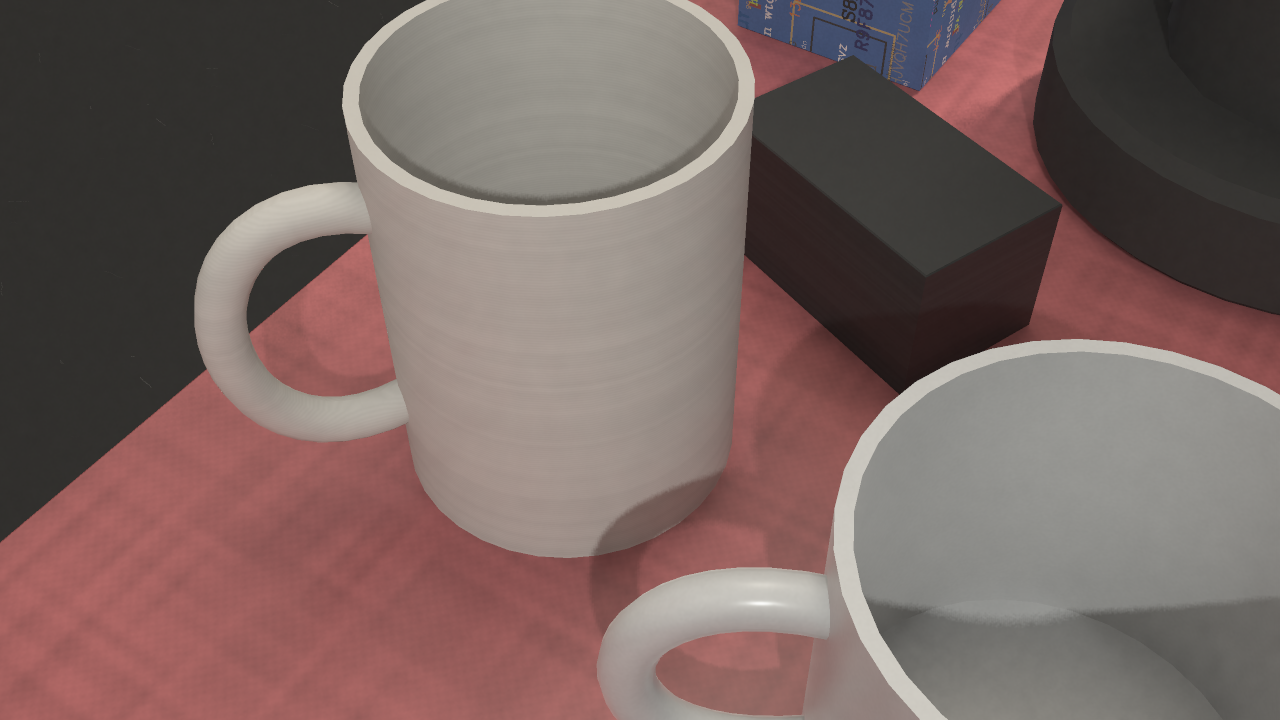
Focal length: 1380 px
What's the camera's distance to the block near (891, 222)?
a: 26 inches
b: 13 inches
b: 13 inches
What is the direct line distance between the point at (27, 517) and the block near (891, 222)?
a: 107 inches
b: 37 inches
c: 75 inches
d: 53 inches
d: 53 inches
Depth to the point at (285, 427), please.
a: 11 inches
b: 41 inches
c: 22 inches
a: 11 inches
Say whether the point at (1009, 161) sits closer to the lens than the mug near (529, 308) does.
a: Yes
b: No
b: No
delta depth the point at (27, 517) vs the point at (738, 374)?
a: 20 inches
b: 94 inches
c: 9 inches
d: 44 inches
d: 44 inches
